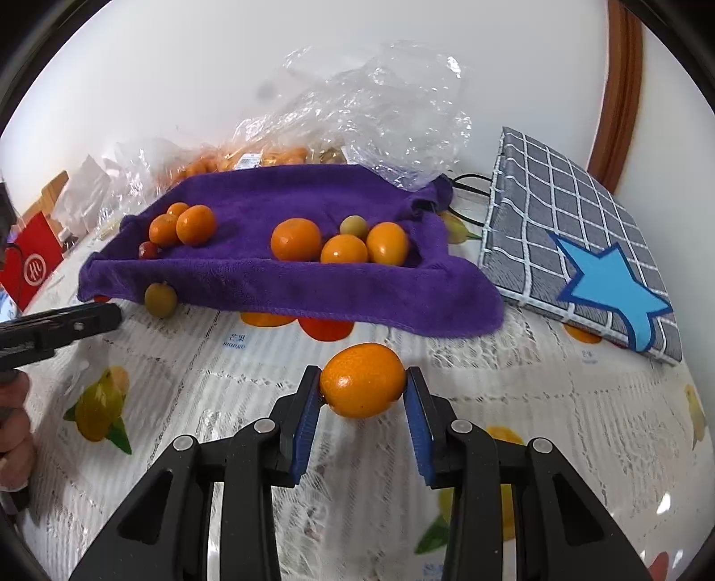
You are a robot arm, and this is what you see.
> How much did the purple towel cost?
I can't tell its price from the photo.
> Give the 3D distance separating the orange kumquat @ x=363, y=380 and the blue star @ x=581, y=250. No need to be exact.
26 cm.
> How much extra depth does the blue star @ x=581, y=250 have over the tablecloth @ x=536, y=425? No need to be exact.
9 cm.
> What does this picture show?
A black gripper holds an orange fruit above a table with a fruit-patterned cloth, with more fruit on a purple towel and clear plastic bags behind it.
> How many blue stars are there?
Just one
